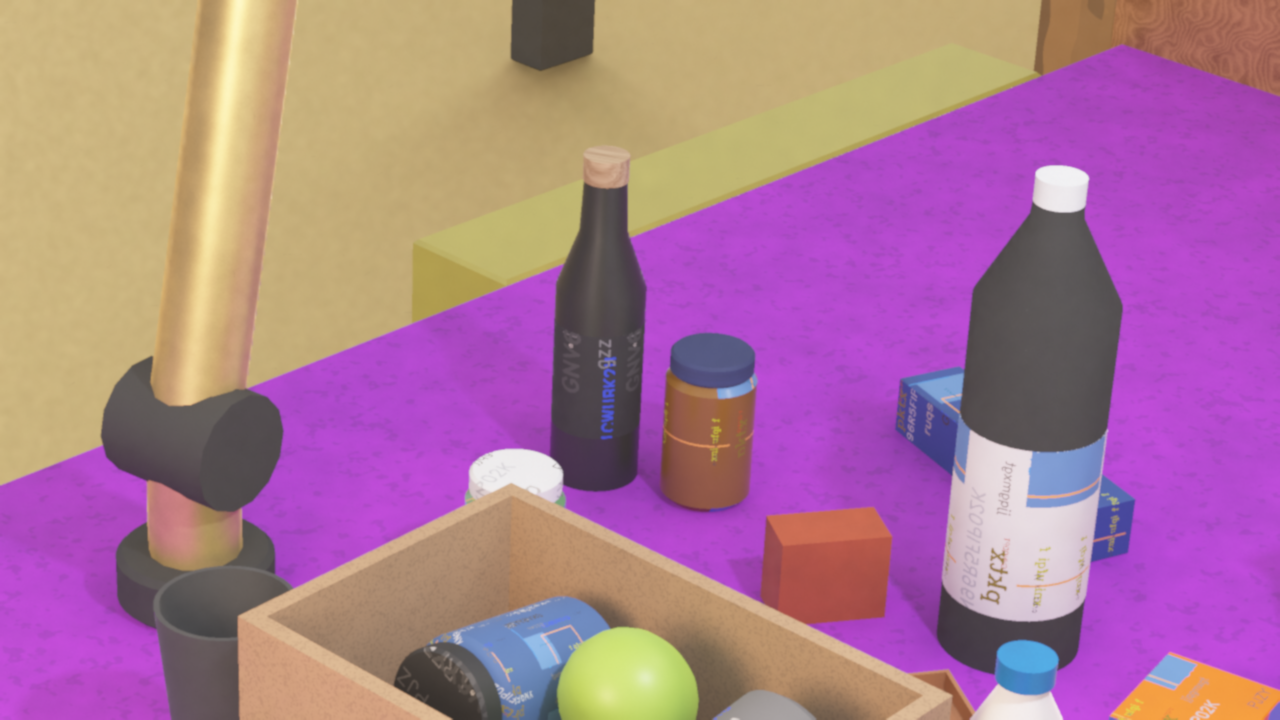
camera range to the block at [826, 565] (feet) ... 6
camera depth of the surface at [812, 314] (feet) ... 7
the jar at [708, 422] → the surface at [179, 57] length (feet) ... 11
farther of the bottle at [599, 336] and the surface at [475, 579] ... bottle at [599, 336]
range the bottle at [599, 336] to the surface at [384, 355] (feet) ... 1
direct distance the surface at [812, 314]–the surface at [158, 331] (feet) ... 2
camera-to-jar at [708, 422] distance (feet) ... 6
